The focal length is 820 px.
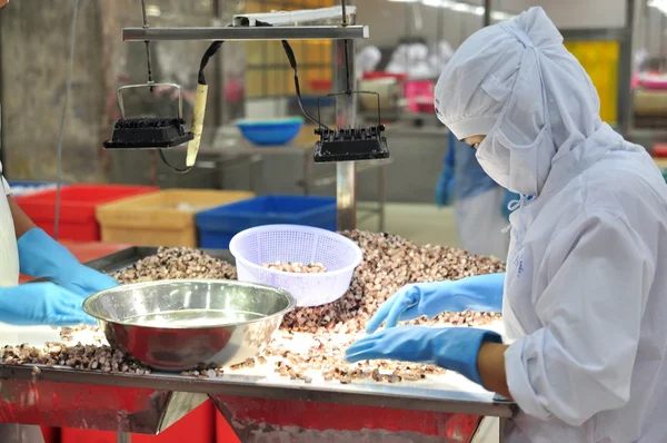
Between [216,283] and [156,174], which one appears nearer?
[216,283]

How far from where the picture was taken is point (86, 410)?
1694 mm

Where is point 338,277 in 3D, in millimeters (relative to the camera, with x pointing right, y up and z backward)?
(12, -139, -2025)

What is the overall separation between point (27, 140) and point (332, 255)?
10.4 feet

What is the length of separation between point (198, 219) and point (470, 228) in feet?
4.93

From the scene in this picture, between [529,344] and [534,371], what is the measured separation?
5 centimetres

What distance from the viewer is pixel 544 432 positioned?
1.52 meters

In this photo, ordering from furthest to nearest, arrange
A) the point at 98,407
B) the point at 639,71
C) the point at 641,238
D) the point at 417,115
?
1. the point at 417,115
2. the point at 639,71
3. the point at 98,407
4. the point at 641,238

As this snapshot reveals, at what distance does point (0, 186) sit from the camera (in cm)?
208

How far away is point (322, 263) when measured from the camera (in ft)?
7.61

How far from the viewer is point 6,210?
208 cm

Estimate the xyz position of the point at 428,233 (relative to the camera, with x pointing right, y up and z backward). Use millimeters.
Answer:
(694, -85, -5996)

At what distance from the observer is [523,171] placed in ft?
4.98

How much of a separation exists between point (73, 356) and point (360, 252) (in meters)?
0.81

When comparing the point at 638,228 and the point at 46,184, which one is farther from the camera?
the point at 46,184

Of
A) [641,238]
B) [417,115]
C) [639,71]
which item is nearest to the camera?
[641,238]

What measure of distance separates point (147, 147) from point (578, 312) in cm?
99

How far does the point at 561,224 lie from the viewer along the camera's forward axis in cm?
144

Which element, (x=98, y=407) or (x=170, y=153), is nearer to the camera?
(x=98, y=407)

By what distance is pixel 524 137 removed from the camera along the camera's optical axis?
4.87 feet

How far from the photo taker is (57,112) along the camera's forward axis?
4793mm

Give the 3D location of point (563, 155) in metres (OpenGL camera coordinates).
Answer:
(0.42, 0.12, -1.49)

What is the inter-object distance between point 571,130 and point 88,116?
153 inches
